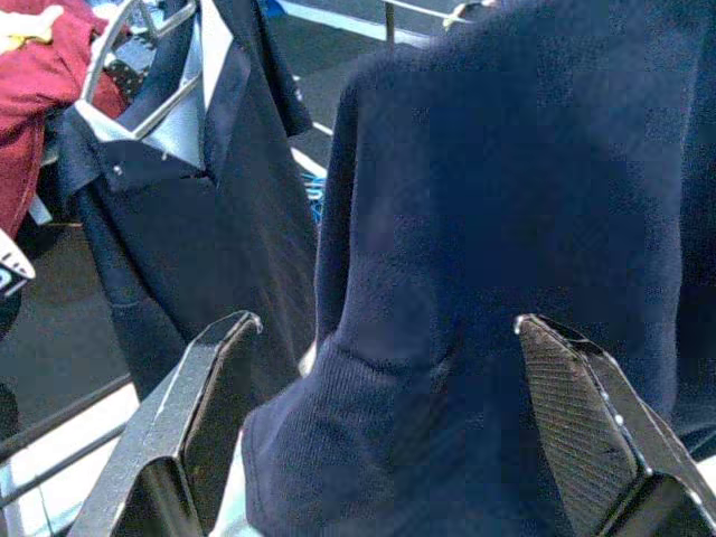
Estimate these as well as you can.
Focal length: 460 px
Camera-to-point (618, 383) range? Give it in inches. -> 3.1 inches
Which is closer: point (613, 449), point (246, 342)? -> point (613, 449)
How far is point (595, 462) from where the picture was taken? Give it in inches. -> 3.0 inches
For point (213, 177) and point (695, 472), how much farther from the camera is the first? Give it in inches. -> 16.8 inches
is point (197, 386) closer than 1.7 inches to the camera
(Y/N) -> N
